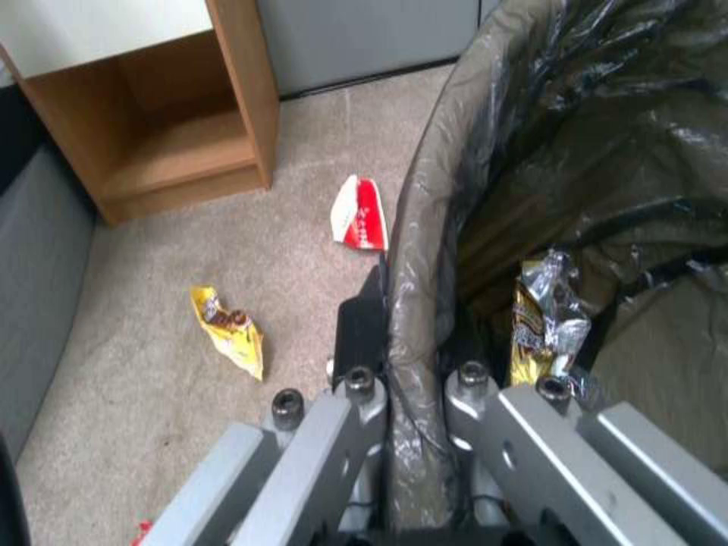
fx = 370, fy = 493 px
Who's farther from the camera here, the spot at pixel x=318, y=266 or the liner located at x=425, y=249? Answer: the spot at pixel x=318, y=266
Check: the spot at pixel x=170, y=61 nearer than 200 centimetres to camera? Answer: yes
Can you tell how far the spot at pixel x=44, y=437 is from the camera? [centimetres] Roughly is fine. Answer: 59 centimetres
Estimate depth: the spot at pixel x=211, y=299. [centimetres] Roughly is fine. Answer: 65 centimetres
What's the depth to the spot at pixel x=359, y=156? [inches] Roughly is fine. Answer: 33 inches
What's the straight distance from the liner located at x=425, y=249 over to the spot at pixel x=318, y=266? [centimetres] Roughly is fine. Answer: 58 centimetres
